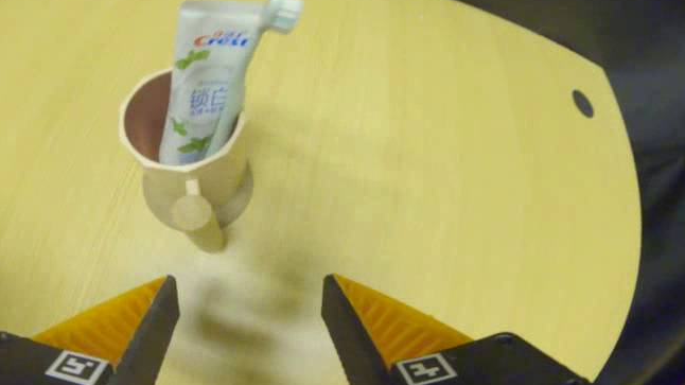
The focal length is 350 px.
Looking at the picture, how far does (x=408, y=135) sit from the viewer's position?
331 millimetres

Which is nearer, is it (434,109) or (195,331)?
(195,331)

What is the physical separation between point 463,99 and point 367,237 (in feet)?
0.706

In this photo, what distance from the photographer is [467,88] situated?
375mm

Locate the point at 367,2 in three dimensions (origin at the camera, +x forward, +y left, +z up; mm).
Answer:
(386, -48, 278)

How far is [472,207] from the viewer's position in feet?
1.061

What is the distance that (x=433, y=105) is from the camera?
35.2 cm

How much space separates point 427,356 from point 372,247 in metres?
0.200

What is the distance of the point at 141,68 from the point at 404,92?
0.921 ft

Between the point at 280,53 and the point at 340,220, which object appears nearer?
the point at 340,220

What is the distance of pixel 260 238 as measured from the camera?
265 mm

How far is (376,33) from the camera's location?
0.370 m

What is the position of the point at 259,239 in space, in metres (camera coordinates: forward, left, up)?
(0.264, 0.064, -0.043)

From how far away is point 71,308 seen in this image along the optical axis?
0.201 metres

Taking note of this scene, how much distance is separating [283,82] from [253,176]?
0.116 meters

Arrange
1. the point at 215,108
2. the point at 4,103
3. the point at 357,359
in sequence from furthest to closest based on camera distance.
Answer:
the point at 4,103, the point at 215,108, the point at 357,359

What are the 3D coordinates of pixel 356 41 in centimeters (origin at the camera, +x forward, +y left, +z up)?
(35.7, -2.4, 19.2)

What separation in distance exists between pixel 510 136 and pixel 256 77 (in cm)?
30.0

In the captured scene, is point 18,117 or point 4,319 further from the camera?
point 18,117

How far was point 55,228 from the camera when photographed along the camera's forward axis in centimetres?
21.4

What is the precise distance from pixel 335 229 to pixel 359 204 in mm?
33

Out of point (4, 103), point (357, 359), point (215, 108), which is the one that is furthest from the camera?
point (4, 103)

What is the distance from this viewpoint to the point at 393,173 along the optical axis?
31.3cm
